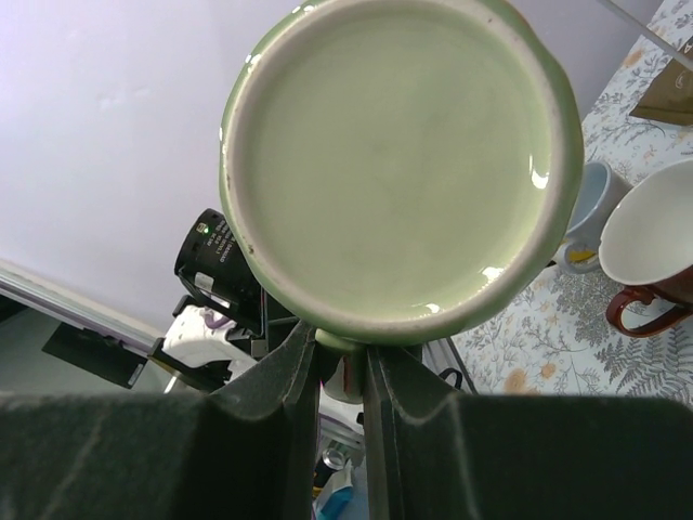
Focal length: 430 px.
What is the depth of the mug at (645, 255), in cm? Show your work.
True size ≈ 13.4 cm
Opposite edges: (645, 179), (645, 336)
Size in pixels = 336 - 179 = 157 px
Distance from the camera = focal length × true size / size in pixels = 430 × 13.4 / 157 = 36.7 cm
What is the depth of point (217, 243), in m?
0.300
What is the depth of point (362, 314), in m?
0.092
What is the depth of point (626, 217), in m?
0.369
